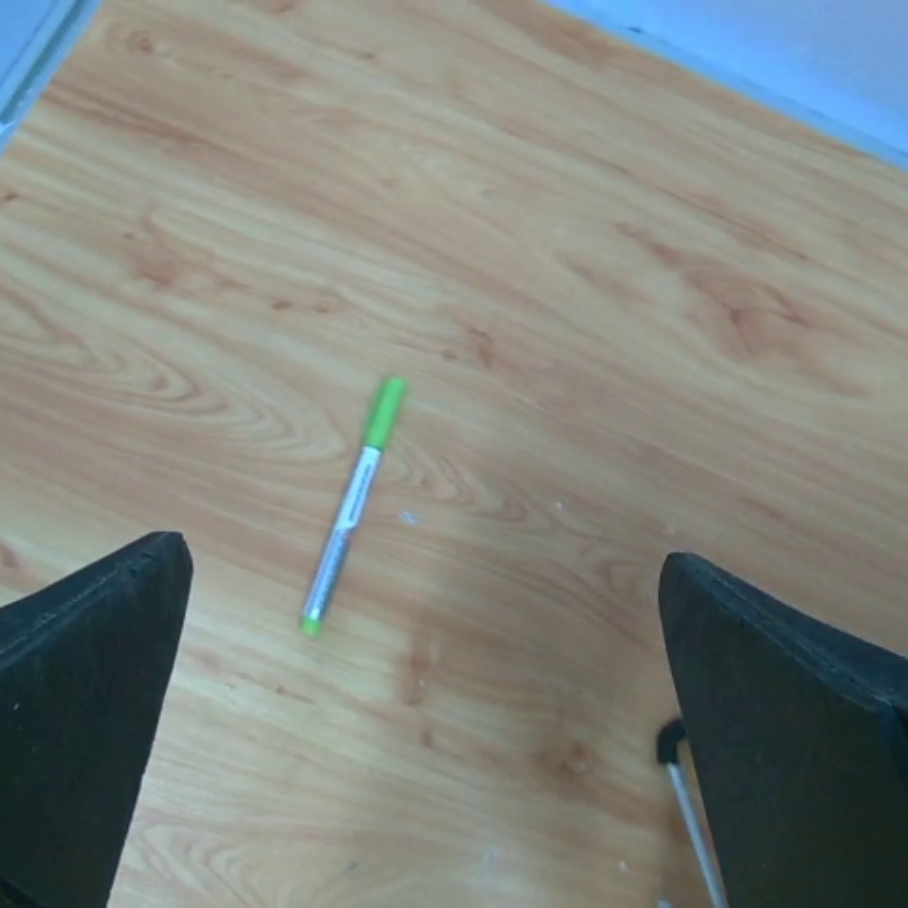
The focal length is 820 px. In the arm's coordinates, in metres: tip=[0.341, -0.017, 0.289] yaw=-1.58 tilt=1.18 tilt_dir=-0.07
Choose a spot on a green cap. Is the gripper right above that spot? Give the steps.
Green cap: pixel (384, 407)
Where the gripper would land: (342, 660)
Error right in the image ≈ 0.016 m
Error up in the image ≈ 0.132 m
Image right, in the arm's axes = (cos(yaw), sin(yaw)) = (cos(-1.58), sin(-1.58)) = (-0.009, -1.000)
Image up, in the arm's axes = (-sin(yaw), cos(yaw)) = (1.000, -0.009)
Move = error right × image right + error up × image up = 0.016 × (-0.009, -1.000) + 0.132 × (1.000, -0.009) = (0.132, -0.017) m
Target = tip + move = (0.341, -0.017) + (0.132, -0.017) = (0.473, -0.034) m
Length of the move = √(0.132² + (-0.017)²) = 0.133 m
Lined up (within 0.02 m)? 0.133 ≥ 0.02, so no
